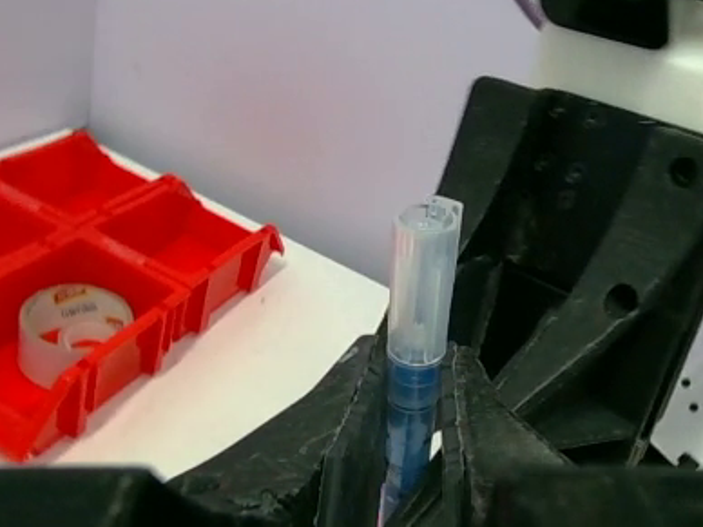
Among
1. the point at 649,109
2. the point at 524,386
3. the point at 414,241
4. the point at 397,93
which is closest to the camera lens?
the point at 414,241

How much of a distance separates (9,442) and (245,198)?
0.468 meters

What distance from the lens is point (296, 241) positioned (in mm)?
916

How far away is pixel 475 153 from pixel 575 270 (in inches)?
1.64

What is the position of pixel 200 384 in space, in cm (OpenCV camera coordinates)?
(-13.1, 10.7, 64.2)

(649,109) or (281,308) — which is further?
(281,308)

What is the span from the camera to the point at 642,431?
0.179 meters

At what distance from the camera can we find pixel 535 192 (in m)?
0.193

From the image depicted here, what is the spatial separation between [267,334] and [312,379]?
0.072 meters

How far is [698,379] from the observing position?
0.478 metres

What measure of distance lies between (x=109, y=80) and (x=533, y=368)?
891mm

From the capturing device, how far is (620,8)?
0.172m

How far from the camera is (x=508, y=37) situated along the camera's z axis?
0.707 metres

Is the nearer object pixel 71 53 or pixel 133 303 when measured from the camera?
pixel 133 303

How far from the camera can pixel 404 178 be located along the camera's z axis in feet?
2.686

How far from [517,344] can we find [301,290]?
599 millimetres

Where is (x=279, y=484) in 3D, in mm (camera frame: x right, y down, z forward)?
(-7, 23, 76)

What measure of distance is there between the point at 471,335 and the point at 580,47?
3.28 inches

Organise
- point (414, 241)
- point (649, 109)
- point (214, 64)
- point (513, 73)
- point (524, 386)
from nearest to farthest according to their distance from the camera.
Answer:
point (414, 241) → point (524, 386) → point (649, 109) → point (513, 73) → point (214, 64)

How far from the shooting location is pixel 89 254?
642 millimetres

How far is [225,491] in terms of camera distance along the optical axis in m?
0.074

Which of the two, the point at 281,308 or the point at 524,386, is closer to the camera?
the point at 524,386

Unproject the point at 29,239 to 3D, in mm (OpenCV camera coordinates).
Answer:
(-281, -20, 665)
